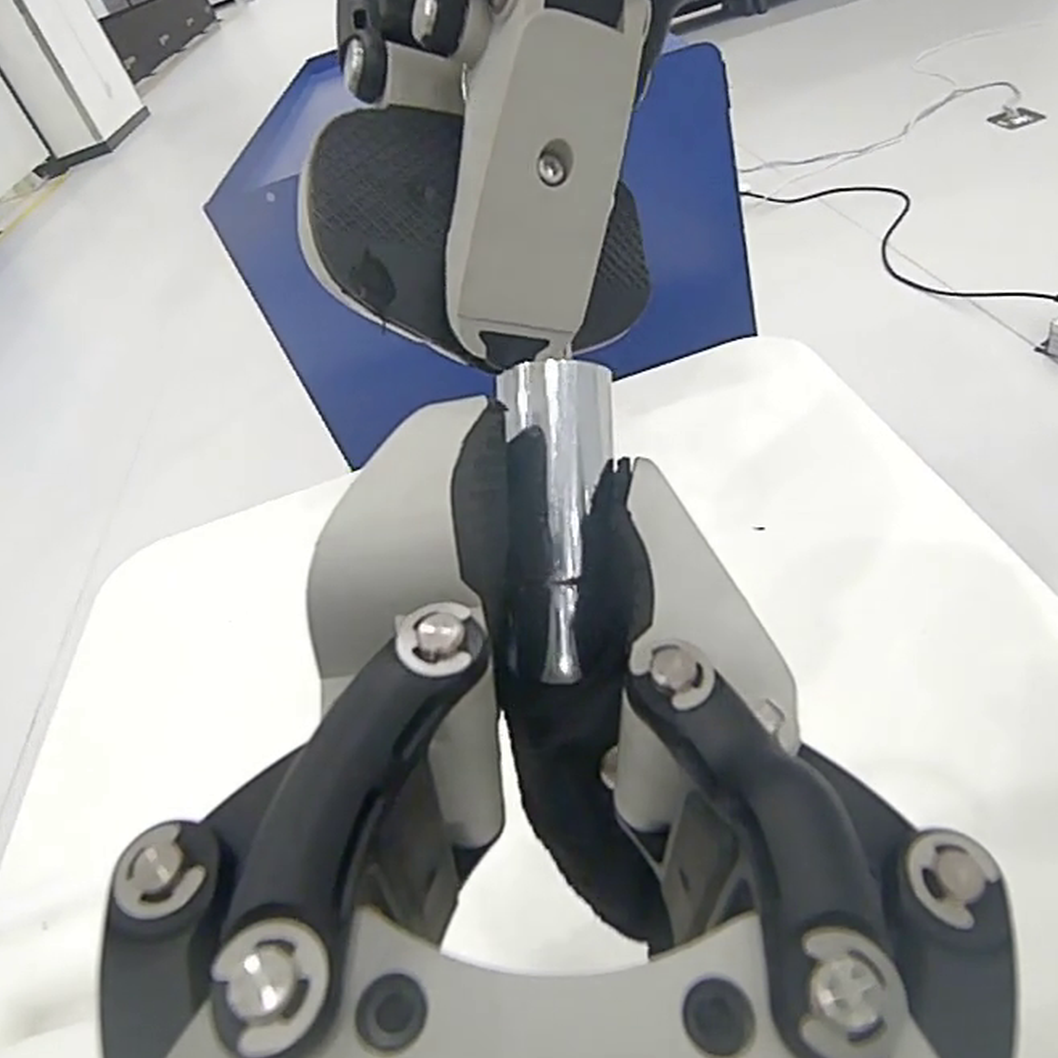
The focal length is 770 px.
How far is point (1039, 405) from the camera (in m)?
1.364
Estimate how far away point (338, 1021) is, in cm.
5.9
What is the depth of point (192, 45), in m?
6.308
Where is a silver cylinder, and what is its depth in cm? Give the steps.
Location: (558, 404)
Endpoints: (553, 359), (562, 683)
Size in the image = √((562 - 553)² + (683 - 359)²) = 324 px
True size ≈ 4.8 cm
Distance from the camera = focal length · true size / size in the image = 770 · 4.8 / 324 = 11.4 cm
